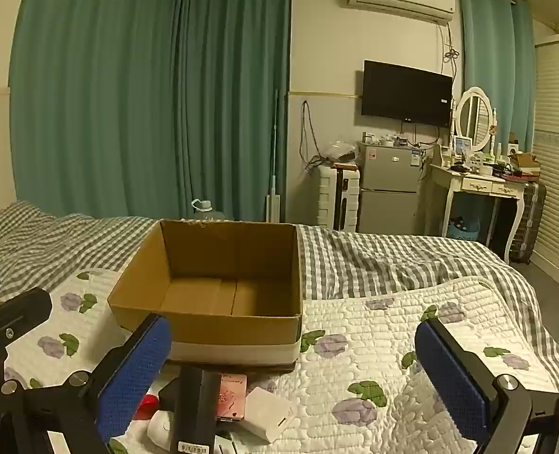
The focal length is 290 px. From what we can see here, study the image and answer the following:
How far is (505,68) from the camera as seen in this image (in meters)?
1.650

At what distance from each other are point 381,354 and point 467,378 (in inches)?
12.77

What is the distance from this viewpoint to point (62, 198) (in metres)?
1.109

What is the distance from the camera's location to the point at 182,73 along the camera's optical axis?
6.830ft

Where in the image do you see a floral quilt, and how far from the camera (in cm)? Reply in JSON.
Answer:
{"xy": [390, 388], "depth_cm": 28.7}

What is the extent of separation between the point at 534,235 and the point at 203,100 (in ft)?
9.748

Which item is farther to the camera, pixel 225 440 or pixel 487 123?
pixel 487 123

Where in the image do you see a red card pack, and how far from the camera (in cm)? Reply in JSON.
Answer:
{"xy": [231, 398], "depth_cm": 27.4}

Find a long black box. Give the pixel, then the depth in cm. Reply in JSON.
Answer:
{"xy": [193, 436], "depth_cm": 20.9}

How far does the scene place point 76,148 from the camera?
1.157m

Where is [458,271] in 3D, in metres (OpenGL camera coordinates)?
(0.316, -0.077, -0.445)

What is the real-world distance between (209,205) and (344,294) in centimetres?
142.5

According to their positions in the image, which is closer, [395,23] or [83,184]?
[83,184]

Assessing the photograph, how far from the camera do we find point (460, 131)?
190.9 cm

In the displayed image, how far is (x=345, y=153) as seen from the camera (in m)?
1.851

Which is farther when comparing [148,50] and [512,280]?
[148,50]

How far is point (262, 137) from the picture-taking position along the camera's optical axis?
226.2cm

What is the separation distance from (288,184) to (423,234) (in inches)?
46.91

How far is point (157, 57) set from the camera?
1.769 meters

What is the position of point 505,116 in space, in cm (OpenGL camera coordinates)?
(189.1, 95.4, -179.4)
